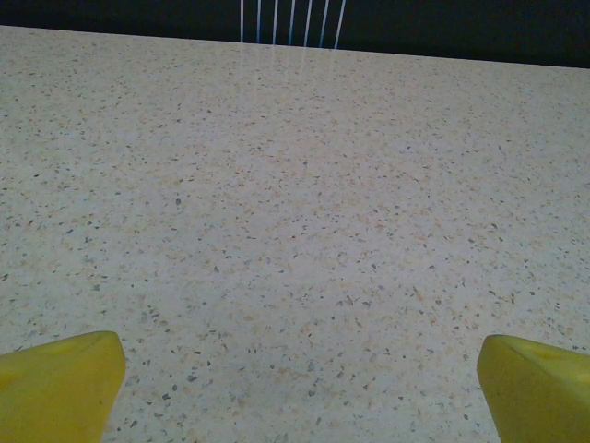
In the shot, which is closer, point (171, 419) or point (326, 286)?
point (171, 419)

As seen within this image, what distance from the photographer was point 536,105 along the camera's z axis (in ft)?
1.230

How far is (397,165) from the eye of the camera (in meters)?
0.278

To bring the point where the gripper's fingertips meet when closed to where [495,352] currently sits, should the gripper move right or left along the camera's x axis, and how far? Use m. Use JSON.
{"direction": "right", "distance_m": 0.047}

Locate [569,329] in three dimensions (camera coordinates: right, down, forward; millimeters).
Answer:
(152, 60, 196)

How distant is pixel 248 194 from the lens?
239mm

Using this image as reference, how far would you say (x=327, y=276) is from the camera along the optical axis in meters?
0.202

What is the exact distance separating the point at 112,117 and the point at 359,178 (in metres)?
0.197

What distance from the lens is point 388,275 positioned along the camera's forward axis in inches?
8.15

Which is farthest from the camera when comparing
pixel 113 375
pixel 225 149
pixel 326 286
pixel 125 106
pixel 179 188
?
pixel 125 106

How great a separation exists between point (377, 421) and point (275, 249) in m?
0.102

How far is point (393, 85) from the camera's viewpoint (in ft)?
1.206

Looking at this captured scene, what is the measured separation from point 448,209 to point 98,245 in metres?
0.224

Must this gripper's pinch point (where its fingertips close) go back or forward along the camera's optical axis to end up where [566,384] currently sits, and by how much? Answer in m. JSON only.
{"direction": "back", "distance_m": 0.028}

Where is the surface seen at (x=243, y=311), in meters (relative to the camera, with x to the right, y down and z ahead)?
(-0.026, 0.046, 0.183)

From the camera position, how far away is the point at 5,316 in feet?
0.549

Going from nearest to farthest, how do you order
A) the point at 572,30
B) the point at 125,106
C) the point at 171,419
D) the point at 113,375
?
1. the point at 113,375
2. the point at 171,419
3. the point at 125,106
4. the point at 572,30

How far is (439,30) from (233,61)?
256mm

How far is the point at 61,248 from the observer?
195 millimetres

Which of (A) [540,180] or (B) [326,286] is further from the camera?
(A) [540,180]

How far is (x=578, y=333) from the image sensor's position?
0.195 meters

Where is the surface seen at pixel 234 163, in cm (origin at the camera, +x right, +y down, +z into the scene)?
(-4.3, -4.1, 25.8)

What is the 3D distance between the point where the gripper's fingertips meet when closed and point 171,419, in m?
0.088

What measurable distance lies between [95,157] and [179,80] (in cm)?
12.1

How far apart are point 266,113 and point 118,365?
0.250 m

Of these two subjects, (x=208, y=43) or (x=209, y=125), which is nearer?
(x=209, y=125)

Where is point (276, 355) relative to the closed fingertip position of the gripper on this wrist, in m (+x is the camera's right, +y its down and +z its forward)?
(-0.010, 0.029, 0.076)
